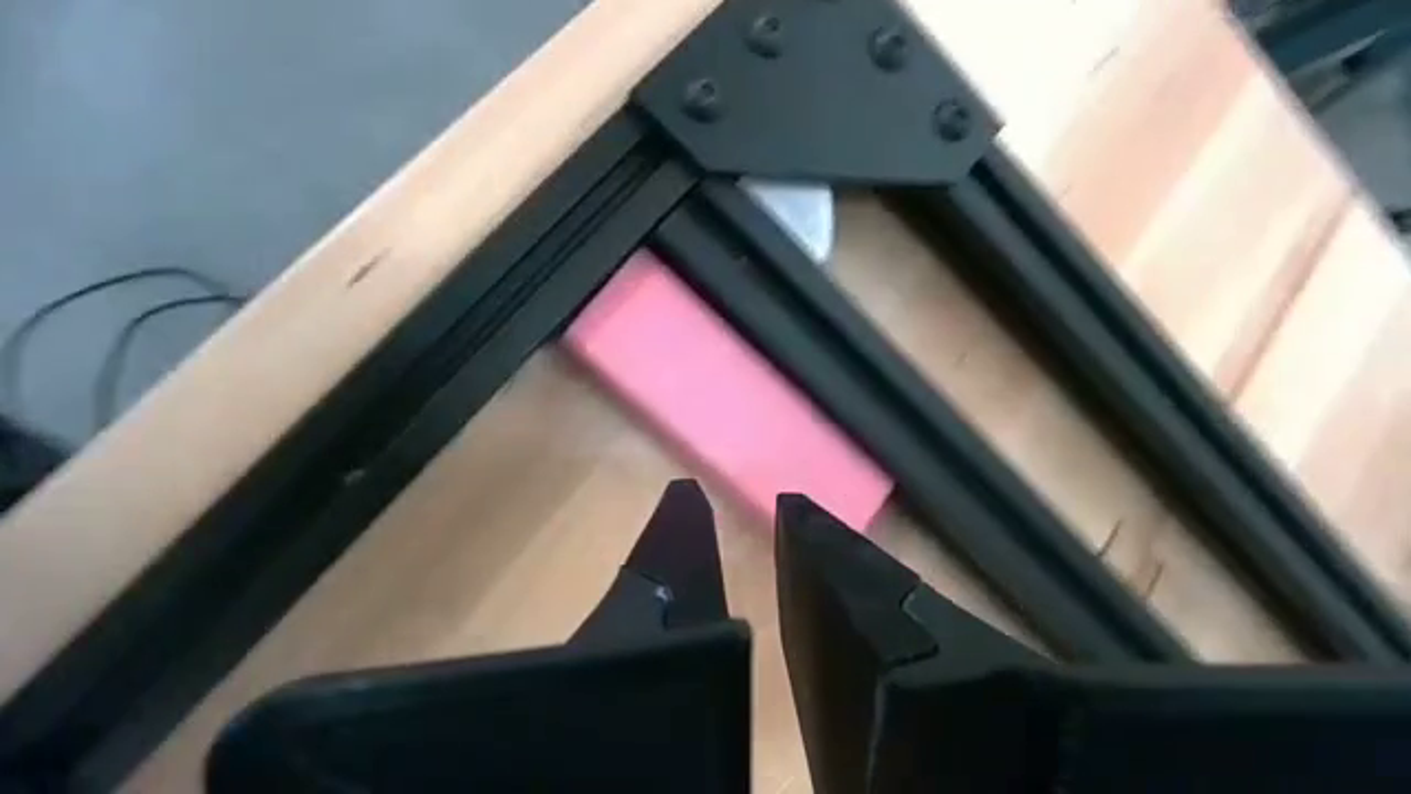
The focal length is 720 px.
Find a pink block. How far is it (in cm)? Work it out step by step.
Pixel: (728, 420)
Edges: (687, 458), (773, 366)
Apparent size = sqrt((773 - 687)^2 + (458 - 366)^2) = 126 px
True size ≈ 2.6 cm
Distance from the camera = focal length * true size / apparent size = 720 * 2.6 / 126 = 14.9 cm
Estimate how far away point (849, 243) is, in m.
0.171
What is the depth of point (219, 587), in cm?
11.5
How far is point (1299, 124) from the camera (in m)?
0.222
